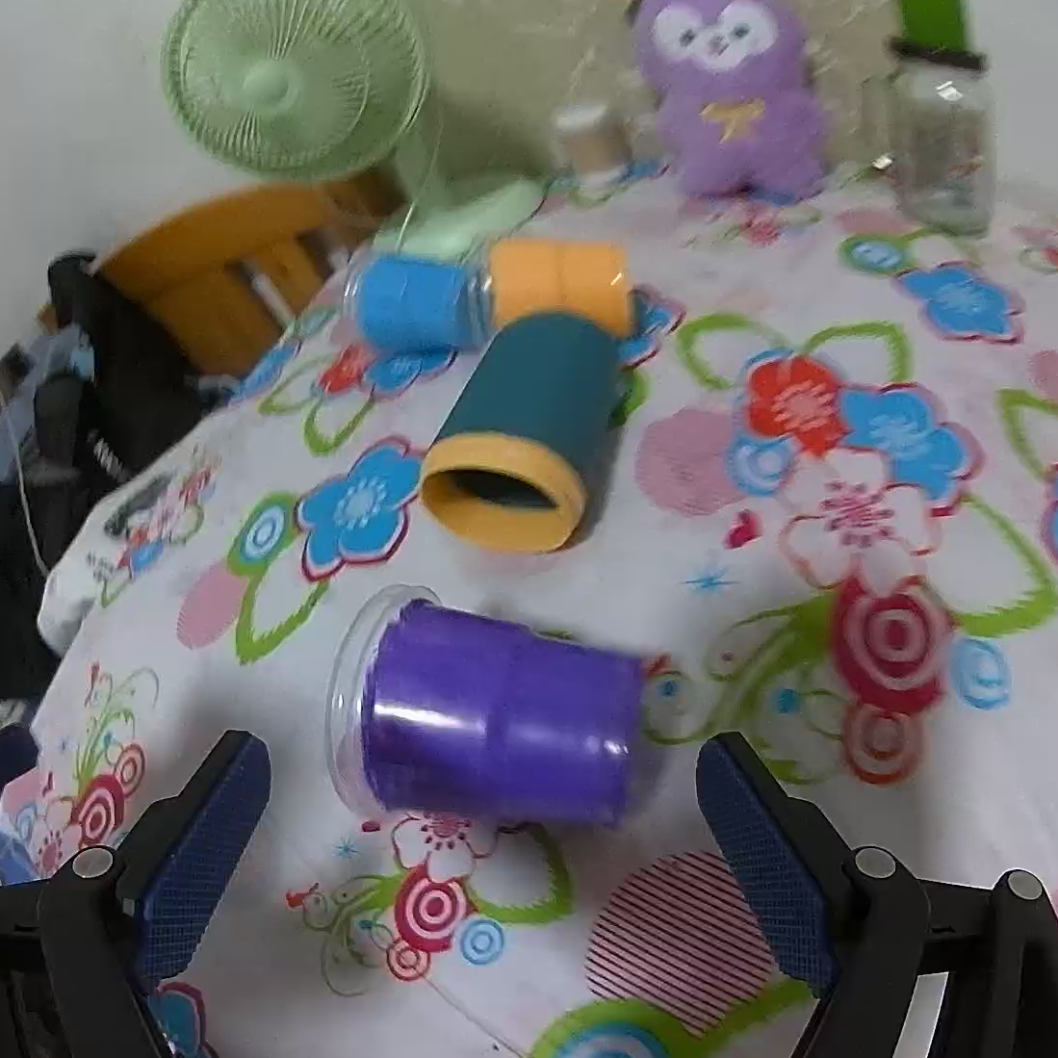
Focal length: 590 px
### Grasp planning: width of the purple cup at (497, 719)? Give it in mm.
I'd say 79 millimetres.

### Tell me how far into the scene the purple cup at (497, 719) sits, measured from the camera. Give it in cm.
The depth is 15.5 centimetres.

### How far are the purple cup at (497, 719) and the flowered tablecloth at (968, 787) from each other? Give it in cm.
My estimate is 15.6 centimetres.

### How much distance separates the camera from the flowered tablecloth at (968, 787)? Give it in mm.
Its depth is about 133 millimetres.

